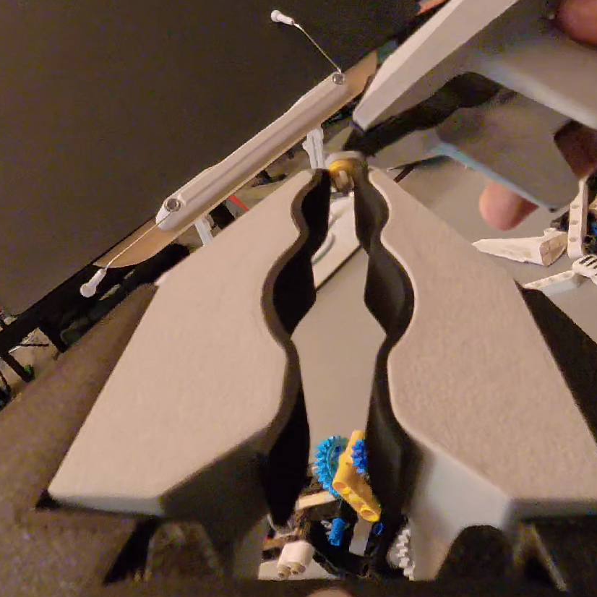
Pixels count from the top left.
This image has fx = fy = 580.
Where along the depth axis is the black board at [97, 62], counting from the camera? about 47.6 centimetres
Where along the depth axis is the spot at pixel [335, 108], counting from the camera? about 50.9 centimetres
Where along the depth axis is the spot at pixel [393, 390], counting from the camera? about 7.8 centimetres
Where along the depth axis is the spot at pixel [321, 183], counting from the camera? about 12.3 centimetres
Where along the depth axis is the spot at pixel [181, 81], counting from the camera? about 48.5 centimetres
